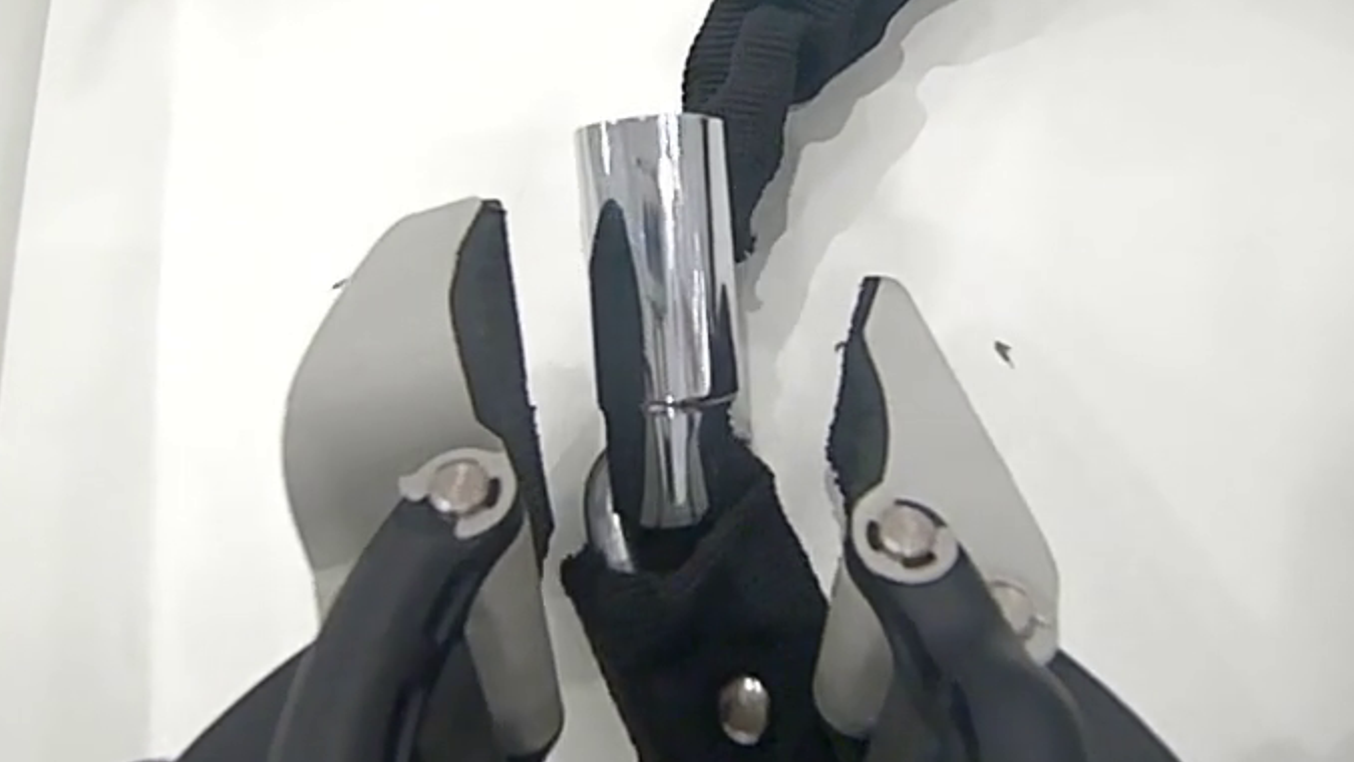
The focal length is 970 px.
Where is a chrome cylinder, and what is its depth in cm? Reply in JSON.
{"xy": [650, 177], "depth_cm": 11.2}
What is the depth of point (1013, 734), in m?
0.071
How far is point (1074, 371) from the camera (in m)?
0.136
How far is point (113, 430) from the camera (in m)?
0.164
